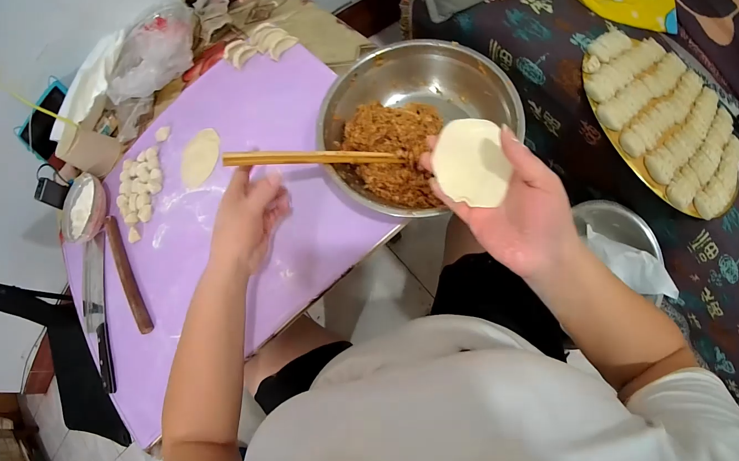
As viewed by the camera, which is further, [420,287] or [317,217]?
[420,287]

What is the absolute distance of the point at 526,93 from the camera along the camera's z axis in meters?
0.625

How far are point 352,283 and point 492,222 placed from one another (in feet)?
2.260

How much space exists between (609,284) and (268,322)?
1.295 ft

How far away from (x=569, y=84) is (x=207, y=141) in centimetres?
66.1

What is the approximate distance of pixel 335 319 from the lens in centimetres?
94.6

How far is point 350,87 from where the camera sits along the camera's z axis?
43.2 centimetres

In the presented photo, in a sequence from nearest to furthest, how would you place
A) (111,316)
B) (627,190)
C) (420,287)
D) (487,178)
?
(487,178) < (111,316) < (627,190) < (420,287)

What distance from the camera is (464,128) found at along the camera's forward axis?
29.1 centimetres

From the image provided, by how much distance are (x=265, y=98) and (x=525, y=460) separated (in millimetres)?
583

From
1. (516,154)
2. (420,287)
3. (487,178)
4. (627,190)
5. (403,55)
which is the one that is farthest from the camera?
(420,287)

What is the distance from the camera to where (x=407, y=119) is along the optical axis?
42.3cm

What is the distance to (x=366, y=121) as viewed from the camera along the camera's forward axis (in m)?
0.418

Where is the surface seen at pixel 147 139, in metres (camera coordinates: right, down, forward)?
(-0.442, -0.178, 0.555)

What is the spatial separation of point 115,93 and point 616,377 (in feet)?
2.919

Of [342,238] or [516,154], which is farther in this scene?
[342,238]

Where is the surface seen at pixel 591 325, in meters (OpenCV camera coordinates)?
(0.194, 0.084, 0.248)

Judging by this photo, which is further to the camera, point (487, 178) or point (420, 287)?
point (420, 287)

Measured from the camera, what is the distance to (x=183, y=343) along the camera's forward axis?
30.1 centimetres

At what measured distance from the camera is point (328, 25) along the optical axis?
0.543 metres

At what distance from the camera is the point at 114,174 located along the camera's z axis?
1.795ft

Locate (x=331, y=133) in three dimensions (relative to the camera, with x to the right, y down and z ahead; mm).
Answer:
(-50, -124, 424)

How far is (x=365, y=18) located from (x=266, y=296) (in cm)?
105.2
